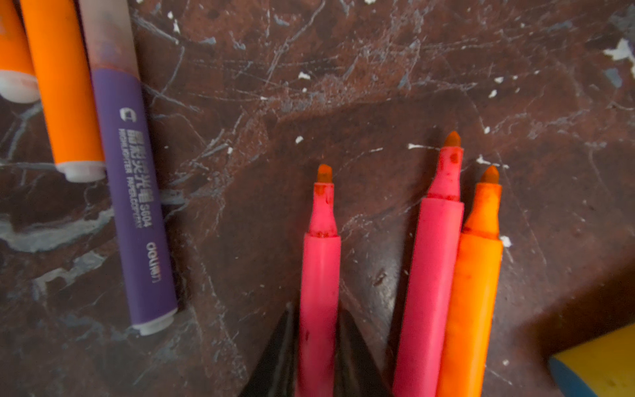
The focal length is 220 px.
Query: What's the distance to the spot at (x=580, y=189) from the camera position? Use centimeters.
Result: Approx. 9.4 centimeters.
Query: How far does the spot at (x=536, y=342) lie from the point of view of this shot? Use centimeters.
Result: Approx. 9.5 centimeters.
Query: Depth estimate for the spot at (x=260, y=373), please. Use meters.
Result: Approx. 0.063 meters.
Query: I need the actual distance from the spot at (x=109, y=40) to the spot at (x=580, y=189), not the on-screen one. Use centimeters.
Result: Approx. 20.2 centimeters.
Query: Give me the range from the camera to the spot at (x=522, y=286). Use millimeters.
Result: Approx. 96 millimeters.
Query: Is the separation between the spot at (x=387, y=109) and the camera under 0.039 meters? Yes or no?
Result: No.
